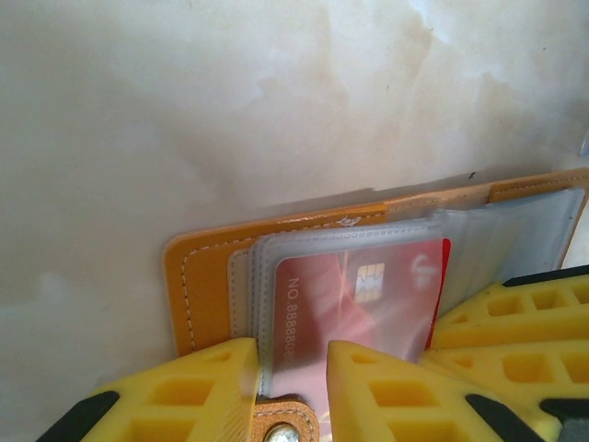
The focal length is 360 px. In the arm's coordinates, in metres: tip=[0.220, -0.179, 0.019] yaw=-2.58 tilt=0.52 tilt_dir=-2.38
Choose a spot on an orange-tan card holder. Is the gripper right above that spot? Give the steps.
Orange-tan card holder: pixel (197, 262)
Going straight down, the gripper lands at: (291, 356)
Gap right in the image ≈ -0.021 m
Gap up in the image ≈ 0.029 m
Image right, in the arm's axes = (cos(yaw), sin(yaw)) = (cos(-2.58), sin(-2.58)) = (-0.846, -0.533)
Image up, in the arm's axes = (-sin(yaw), cos(yaw)) = (0.533, -0.846)
Move = gap right * image right + gap up * image up = -0.021 * (-0.846, -0.533) + 0.029 * (0.533, -0.846) = (0.033, -0.013) m
Target = tip + move = (0.220, -0.179) + (0.033, -0.013) = (0.253, -0.192) m
Distance to move = sqrt(0.033^2 + (-0.013)^2) = 0.035 m
Lined up (within 0.02 m)? 0.035 >= 0.02, so no
